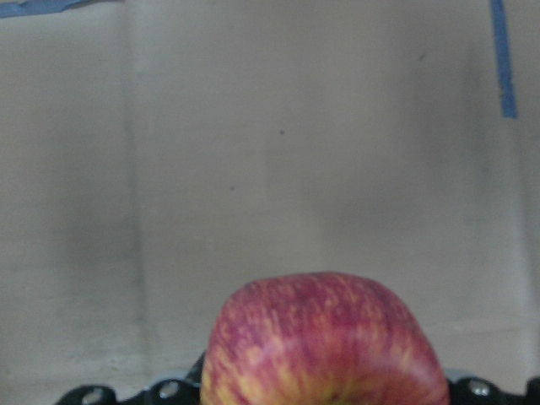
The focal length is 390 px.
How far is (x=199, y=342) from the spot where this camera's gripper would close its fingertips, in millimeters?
108

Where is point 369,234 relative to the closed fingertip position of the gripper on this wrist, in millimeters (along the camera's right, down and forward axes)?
(51, -38, 92)

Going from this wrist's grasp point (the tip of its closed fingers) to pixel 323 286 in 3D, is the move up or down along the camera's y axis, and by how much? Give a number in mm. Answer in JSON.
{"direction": "up", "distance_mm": 30}

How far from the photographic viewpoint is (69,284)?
246 mm

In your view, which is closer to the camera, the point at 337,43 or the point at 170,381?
the point at 170,381

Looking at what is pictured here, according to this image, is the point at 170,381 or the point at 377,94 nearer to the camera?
the point at 170,381

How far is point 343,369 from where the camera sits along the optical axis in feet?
0.366

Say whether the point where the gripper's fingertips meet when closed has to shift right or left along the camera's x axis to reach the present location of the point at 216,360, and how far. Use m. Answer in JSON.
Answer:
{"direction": "left", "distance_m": 0.028}

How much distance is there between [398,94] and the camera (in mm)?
256

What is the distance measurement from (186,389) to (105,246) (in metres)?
0.162

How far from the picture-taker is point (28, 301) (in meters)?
0.245

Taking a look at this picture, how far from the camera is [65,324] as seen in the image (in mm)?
245

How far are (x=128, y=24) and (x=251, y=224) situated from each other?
0.152 metres

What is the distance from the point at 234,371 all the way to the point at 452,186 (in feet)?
0.665

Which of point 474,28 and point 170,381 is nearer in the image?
point 170,381

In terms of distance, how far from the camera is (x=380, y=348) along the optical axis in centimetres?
11.2

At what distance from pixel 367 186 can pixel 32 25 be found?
239mm

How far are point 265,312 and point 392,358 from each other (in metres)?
0.038

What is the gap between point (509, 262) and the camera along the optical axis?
255 mm

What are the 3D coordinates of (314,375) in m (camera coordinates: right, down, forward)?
(0.012, 0.048, 0.111)

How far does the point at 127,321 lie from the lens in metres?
0.246

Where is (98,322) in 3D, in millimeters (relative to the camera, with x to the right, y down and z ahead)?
(-108, 75, 246)

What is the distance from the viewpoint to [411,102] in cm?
25.6

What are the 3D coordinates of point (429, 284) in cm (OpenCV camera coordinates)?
(10.2, 5.2, 25.3)

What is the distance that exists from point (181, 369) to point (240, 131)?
0.156 meters
